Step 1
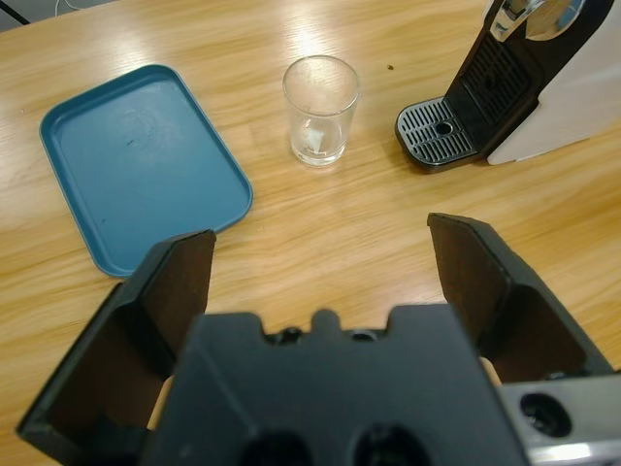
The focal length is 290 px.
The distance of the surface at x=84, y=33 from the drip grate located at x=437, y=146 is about 48.5 cm.
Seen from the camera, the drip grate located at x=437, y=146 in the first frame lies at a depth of 32.1 cm.
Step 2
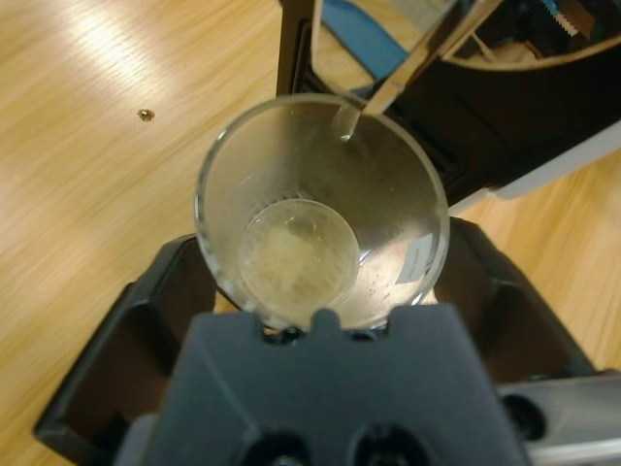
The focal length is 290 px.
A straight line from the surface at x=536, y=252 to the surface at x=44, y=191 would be 34.0 cm long.
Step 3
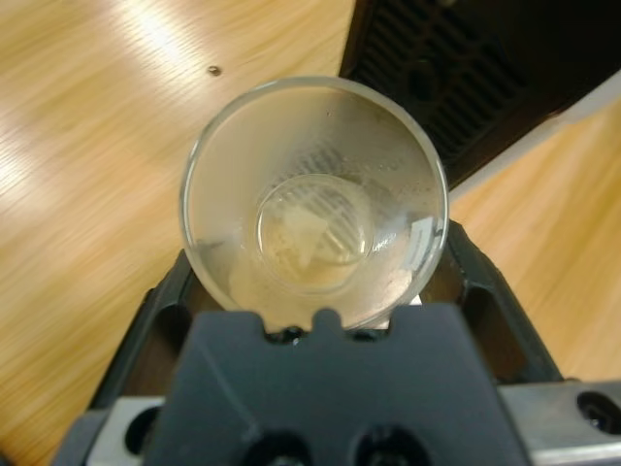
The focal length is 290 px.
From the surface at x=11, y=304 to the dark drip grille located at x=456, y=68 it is 24.2 cm.
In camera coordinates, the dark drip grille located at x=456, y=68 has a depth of 10.5 cm.
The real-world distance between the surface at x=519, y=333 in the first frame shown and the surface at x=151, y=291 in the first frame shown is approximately 9.8 cm.
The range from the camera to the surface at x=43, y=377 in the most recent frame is 14.6 cm.
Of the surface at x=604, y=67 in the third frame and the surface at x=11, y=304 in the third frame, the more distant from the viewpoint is the surface at x=11, y=304 in the third frame.
